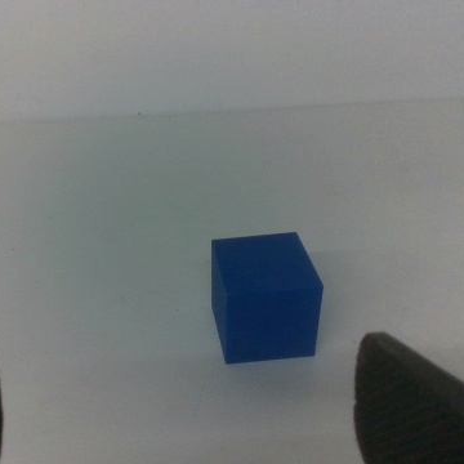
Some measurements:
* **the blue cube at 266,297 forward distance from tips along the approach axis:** 0.159 m
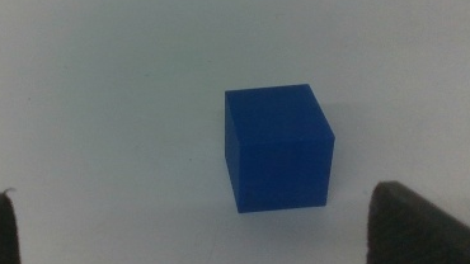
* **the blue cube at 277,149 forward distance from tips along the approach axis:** 0.159 m
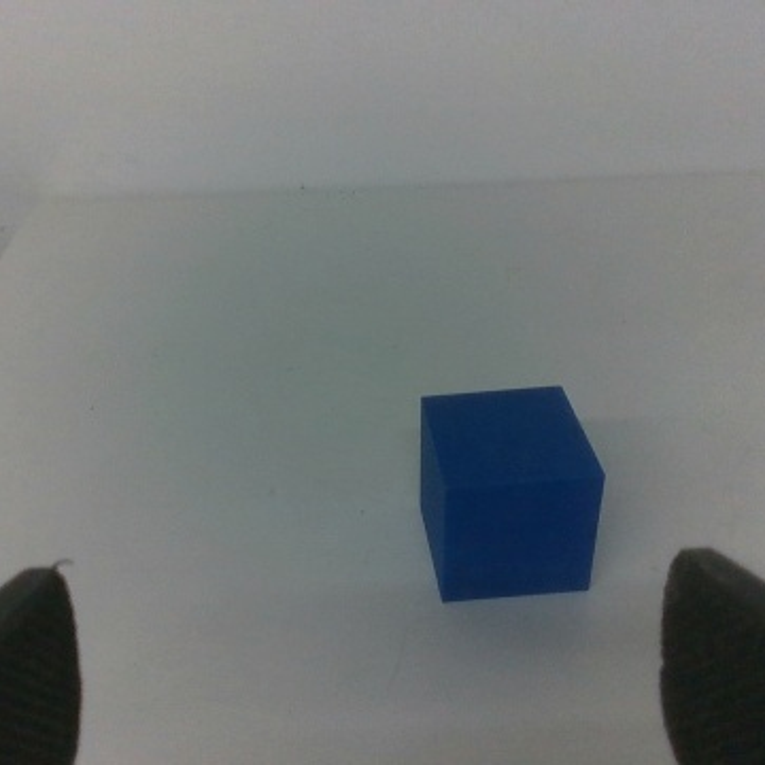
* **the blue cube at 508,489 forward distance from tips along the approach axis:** 0.159 m
